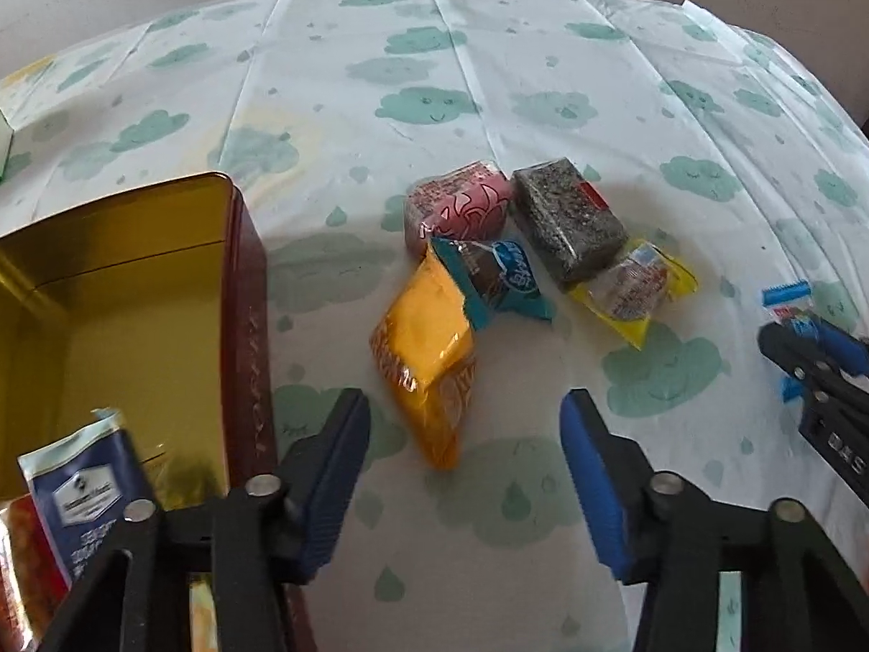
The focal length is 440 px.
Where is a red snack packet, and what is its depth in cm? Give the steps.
Pixel: (463, 204)
Edges: (404, 222), (511, 192)
Size in the image = √((511 − 404)² + (222 − 192)²) = 111 px
Actual size ≈ 5.0 cm
Distance = focal length × actual size / size in the image = 440 × 5.0 / 111 = 19.8 cm
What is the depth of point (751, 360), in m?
0.196
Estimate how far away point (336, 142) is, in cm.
25.0
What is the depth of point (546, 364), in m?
0.187
